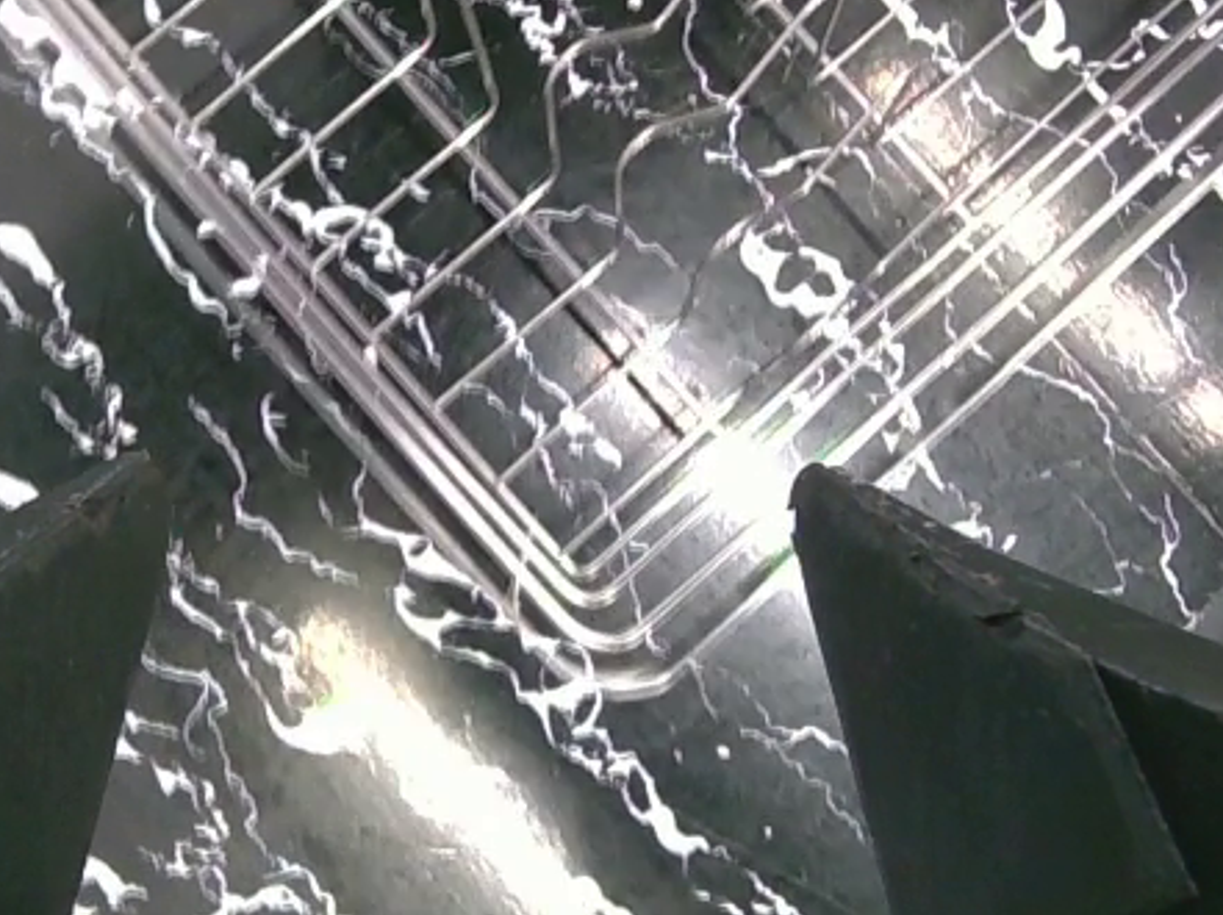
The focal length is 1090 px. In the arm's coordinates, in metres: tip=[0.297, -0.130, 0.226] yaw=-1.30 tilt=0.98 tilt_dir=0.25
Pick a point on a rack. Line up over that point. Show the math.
Rack: pixel (583, 375)
Going straight down, the gripper lands at: (465, 470)
Error right in the picture ≈ 0.039 m
Error up in the picture ≈ 0.033 m
Picture right, in the arm's axes = (cos(yaw), sin(yaw)) = (cos(-1.30), sin(-1.30)) = (0.267, -0.964)
Picture up, in the arm's axes = (-sin(yaw), cos(yaw)) = (0.964, 0.267)
Move = error right × picture right + error up × picture up = 0.039 × (0.267, -0.964) + 0.033 × (0.964, 0.267) = (0.042, -0.029) m
Target = tip + move = (0.297, -0.130) + (0.042, -0.029) = (0.339, -0.159) m
Length of the move = √(0.042² + (-0.029)²) = 0.051 m
Lined up already (within 0.02 m)? 0.051 ≥ 0.02, so no
